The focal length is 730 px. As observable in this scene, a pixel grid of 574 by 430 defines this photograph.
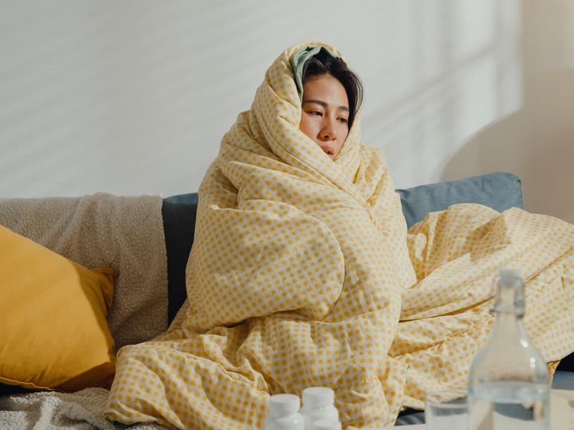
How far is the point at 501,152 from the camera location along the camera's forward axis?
2.64 metres

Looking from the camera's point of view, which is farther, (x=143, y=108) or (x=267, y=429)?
(x=143, y=108)

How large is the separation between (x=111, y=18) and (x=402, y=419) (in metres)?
1.49

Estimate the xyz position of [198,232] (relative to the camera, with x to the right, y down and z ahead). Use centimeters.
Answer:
(-21, 4, 178)

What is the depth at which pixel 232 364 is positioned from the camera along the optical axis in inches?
60.6

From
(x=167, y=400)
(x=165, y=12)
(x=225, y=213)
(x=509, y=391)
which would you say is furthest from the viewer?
(x=165, y=12)

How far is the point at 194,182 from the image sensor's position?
2.37m

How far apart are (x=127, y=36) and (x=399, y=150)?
97 centimetres

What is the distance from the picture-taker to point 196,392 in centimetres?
146

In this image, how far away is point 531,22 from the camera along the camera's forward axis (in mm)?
2620

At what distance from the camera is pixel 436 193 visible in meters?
2.17

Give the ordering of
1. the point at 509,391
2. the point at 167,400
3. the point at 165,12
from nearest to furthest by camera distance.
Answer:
the point at 509,391, the point at 167,400, the point at 165,12

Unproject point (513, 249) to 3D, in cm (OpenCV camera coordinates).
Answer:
(54, 8, 175)

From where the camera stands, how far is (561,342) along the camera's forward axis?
1.64 m

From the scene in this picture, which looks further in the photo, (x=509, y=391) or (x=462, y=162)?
(x=462, y=162)

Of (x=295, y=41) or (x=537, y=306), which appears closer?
(x=537, y=306)

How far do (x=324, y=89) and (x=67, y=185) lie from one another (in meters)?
0.86

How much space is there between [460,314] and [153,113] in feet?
3.87

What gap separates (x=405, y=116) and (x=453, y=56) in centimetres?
28

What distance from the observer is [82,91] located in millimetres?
2262

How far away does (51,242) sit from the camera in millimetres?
1923

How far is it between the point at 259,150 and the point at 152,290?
459mm

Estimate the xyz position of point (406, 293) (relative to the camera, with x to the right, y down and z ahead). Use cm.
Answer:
(28, 18, 168)
